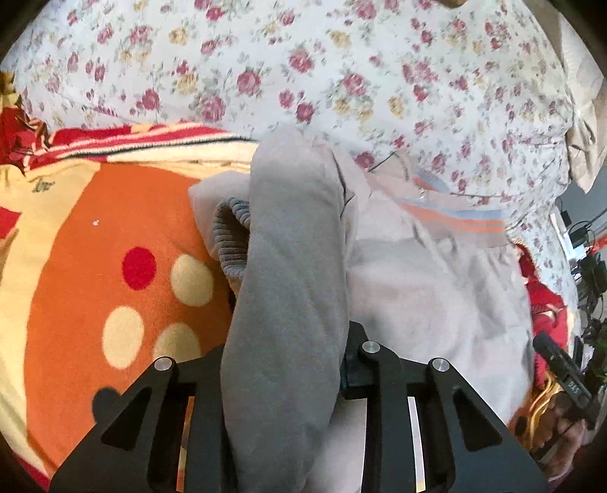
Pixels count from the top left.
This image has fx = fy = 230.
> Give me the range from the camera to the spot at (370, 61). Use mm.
191 millimetres
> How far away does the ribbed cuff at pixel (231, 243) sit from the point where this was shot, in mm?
122 millimetres
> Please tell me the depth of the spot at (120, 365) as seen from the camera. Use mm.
96 millimetres
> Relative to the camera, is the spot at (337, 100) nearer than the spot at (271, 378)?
nope
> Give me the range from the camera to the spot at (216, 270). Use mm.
153 millimetres
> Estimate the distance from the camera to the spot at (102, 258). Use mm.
124 millimetres
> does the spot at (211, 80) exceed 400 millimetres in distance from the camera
nope
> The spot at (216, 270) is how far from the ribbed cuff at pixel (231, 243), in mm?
42 millimetres
